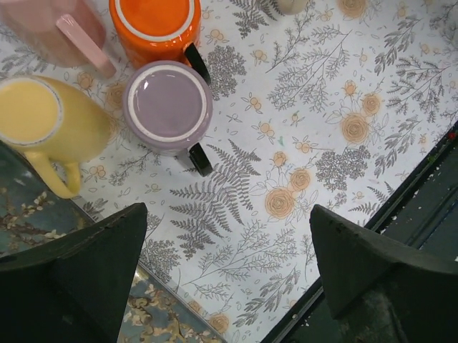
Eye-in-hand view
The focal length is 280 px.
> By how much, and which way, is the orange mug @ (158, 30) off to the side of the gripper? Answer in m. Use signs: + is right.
-0.064
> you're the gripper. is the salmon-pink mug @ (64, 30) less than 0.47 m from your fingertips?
yep
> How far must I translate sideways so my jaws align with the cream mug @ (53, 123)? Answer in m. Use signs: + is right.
-0.140
